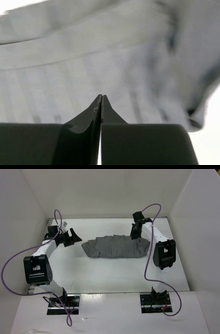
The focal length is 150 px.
Q1. How long would a straight line from pixel 44,28 to the clothing at 97,56 be? (in centimeters)
A1. Roughly 9.0 centimeters in a straight line.

Q2. distance from camera to the clothing at 97,56? (in centimeters)
A2. Around 23.1 centimeters.

Q3. depth from camera for pixel 143,70
(in centimeters)
A3. Close to 23.0 centimeters.

